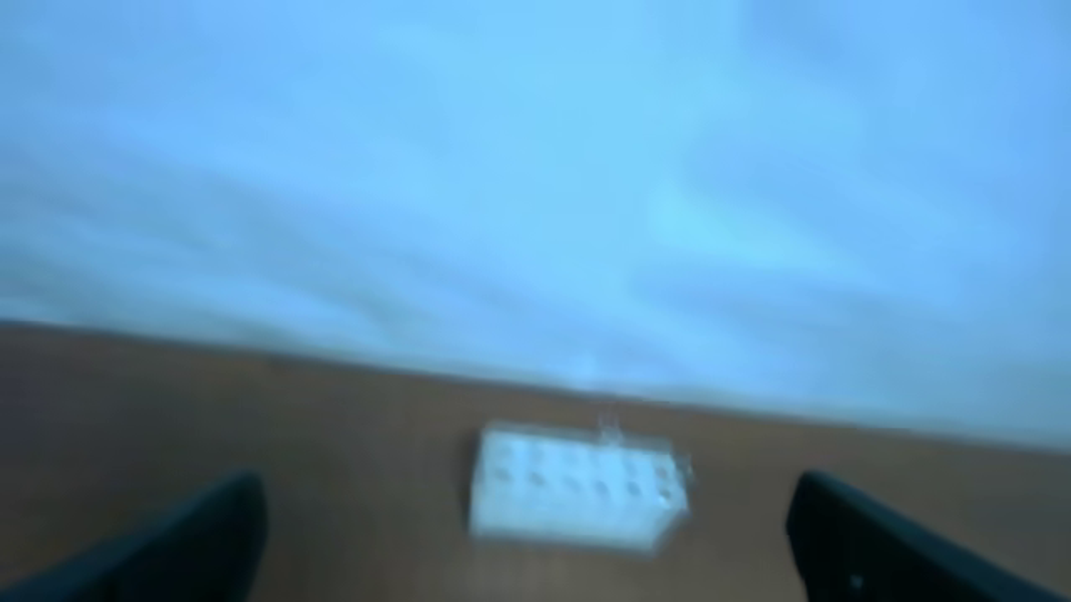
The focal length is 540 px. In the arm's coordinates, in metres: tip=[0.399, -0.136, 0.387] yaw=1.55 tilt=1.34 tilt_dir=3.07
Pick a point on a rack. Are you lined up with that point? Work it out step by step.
Rack: at (576, 485)
Spot straight below the gripper: below the picture
Error right in the picture ≈ 0.108 m
Error up in the picture ≈ 0.202 m
Picture right, in the arm's axes = (cos(yaw), sin(yaw)) = (cos(1.55), sin(1.55)) = (0.021, 1.000)
Picture up, in the arm's axes = (-sin(yaw), cos(yaw)) = (-1.000, 0.021)
Move = error right × picture right + error up × picture up = 0.108 × (0.021, 1.000) + 0.202 × (-1.000, 0.021) = (-0.200, 0.112) m
Target = tip + move = (0.399, -0.136) + (-0.200, 0.112) = (0.199, -0.024) m
Distance to move = √((-0.200)² + 0.112²) = 0.229 m
Lined up (within 0.02 m)? 0.229 ≥ 0.02, so no
